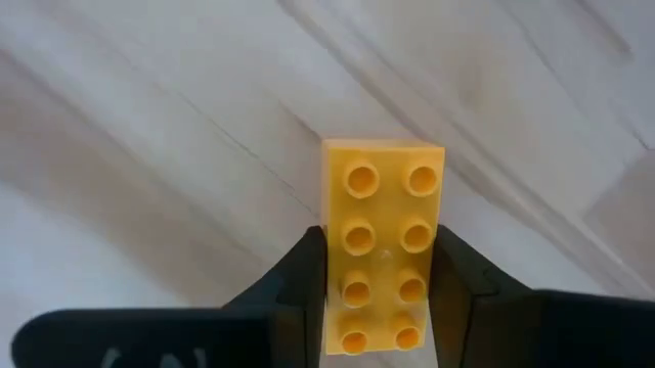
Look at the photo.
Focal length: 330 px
Prompt: So how far away from us is the yellow brick in this picture? (Unit: m)
Response: 0.093

Prompt: How far off is the spot at 591,101 from the spot at 255,18? (Unit: m)
Response: 0.123

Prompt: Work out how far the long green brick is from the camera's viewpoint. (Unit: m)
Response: Not in view

